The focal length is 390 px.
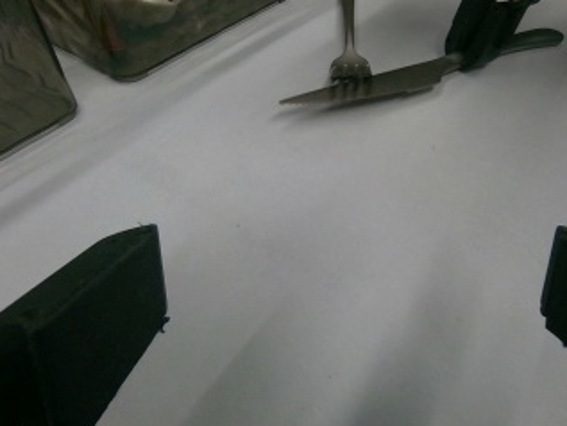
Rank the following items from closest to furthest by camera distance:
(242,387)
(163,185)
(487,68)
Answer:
(242,387)
(163,185)
(487,68)

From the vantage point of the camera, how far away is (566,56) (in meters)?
0.257

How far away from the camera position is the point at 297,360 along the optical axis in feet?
0.414

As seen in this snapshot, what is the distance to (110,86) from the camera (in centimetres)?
21.1

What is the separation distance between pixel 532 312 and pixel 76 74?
24.5cm

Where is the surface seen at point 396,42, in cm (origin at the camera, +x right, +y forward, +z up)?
(7.6, 25.5, 11.5)

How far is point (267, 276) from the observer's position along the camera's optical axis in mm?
145

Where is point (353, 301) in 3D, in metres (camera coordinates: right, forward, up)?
(0.025, 0.139, -0.032)

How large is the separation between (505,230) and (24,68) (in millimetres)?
211

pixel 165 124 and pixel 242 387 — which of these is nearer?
pixel 242 387

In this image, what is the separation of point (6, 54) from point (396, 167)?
0.166m

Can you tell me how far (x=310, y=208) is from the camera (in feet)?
0.543

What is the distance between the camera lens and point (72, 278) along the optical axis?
70 mm

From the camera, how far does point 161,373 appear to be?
123 mm

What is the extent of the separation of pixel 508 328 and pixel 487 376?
2.2 centimetres

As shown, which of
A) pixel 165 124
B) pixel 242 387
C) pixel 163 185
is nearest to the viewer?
pixel 242 387

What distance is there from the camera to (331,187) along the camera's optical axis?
173 mm

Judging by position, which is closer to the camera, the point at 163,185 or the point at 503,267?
the point at 503,267

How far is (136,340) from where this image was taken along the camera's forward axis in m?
0.081

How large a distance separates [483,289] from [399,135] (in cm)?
9.0

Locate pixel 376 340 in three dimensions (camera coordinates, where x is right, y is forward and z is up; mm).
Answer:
(32, 130, -44)

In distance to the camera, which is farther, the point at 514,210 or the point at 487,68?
the point at 487,68
